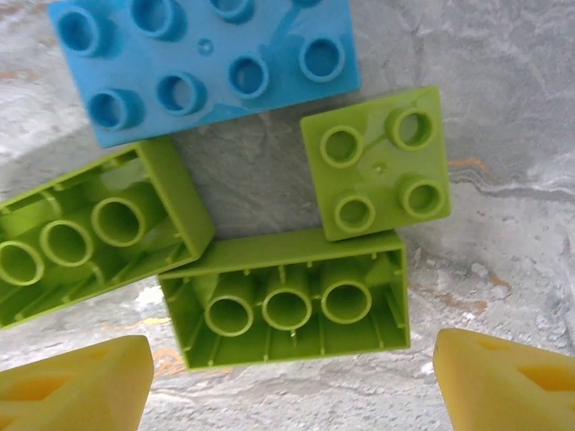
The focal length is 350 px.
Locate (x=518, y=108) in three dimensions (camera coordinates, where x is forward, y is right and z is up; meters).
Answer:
(0.095, 0.063, 0.029)

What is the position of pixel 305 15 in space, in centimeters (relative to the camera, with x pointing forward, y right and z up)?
(7.2, 0.4, 4.1)

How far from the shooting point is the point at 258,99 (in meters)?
0.078

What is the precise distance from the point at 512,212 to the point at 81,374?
0.389 feet

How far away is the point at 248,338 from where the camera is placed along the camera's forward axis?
10.3cm

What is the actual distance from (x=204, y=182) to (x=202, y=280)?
0.096ft

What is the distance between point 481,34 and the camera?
8.9 centimetres

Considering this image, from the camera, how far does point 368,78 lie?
0.094 meters

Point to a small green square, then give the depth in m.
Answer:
[377, 165], 0.081 m

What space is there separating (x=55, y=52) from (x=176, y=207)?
0.186 ft

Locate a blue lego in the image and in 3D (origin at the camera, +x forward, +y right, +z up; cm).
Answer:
(211, 63), at (7.6, -1.7, 3.3)

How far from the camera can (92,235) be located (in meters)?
0.093

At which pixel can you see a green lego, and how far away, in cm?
(283,301), 10.0 cm

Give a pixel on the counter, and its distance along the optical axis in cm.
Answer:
[503,108], 9.5 cm

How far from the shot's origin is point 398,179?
0.268ft

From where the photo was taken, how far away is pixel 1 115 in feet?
0.331

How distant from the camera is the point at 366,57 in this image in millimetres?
92

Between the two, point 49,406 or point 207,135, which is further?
point 207,135

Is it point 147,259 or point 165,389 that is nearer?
point 147,259

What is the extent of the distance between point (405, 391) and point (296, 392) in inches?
1.58
